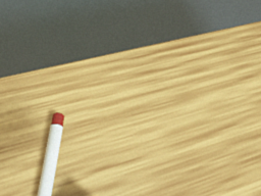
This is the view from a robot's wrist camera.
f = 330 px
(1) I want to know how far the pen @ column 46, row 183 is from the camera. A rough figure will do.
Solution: About 0.23 m
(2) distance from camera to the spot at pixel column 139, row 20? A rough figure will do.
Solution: About 1.47 m
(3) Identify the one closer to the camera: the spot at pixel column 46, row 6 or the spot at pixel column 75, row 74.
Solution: The spot at pixel column 75, row 74
